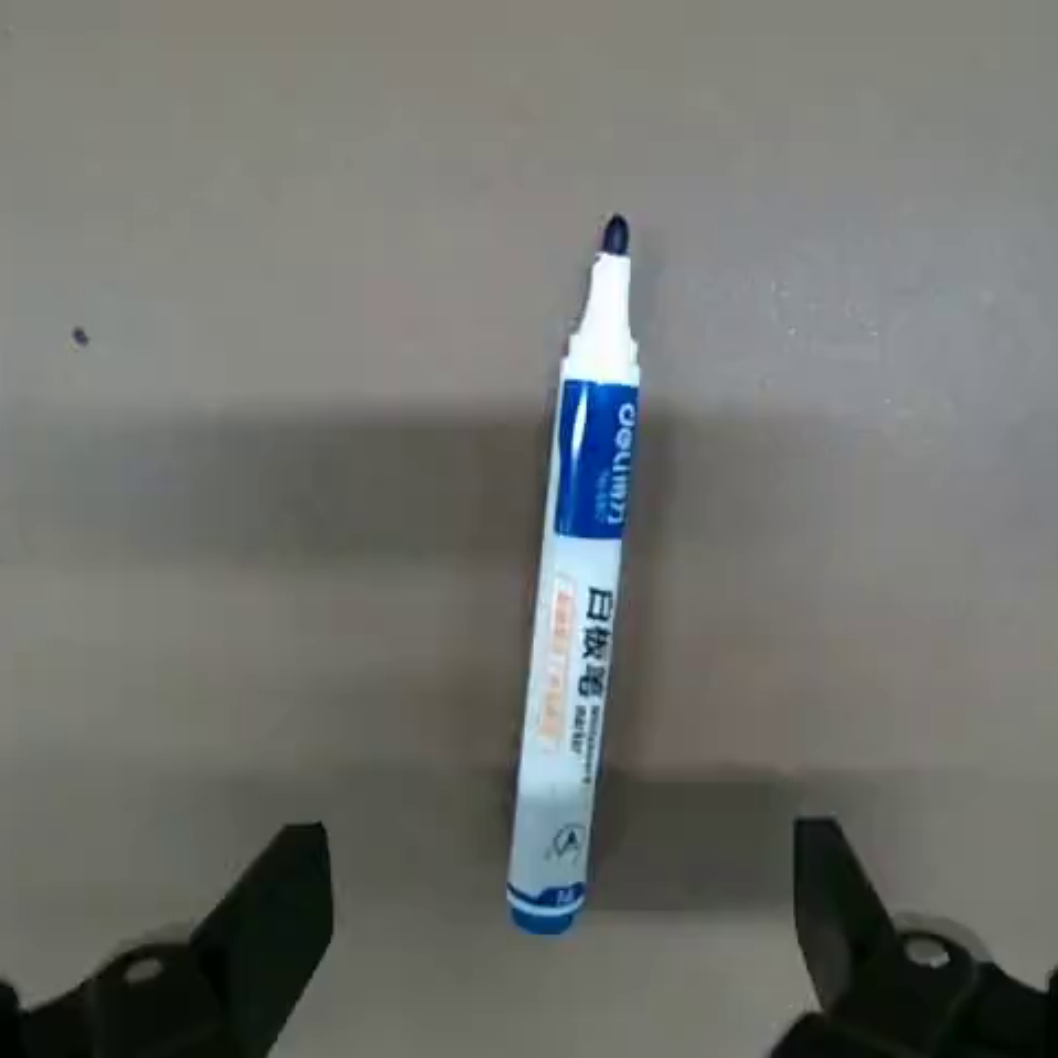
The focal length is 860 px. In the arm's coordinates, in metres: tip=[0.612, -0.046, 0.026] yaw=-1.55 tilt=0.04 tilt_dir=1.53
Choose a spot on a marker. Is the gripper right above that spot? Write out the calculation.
Marker: pixel (580, 598)
Spot straight below the gripper: (573, 812)
Gap right in the image: about 0.002 m
Gap up in the image: about 0.042 m
Image right, in the arm's axes = (cos(yaw), sin(yaw)) = (cos(-1.55), sin(-1.55)) = (0.021, -1.000)
Image up, in the arm's axes = (-sin(yaw), cos(yaw)) = (1.000, 0.021)
Move = gap right * image right + gap up * image up = 0.002 * (0.021, -1.000) + 0.042 * (1.000, 0.021) = (0.042, -0.001) m
Goal = tip + move = (0.612, -0.046) + (0.042, -0.001) = (0.654, -0.047) m
Length of the move = sqrt(0.042^2 + (-0.001)^2) = 0.042 m
Lined up (within 0.02 m)? 0.042 >= 0.02, so no
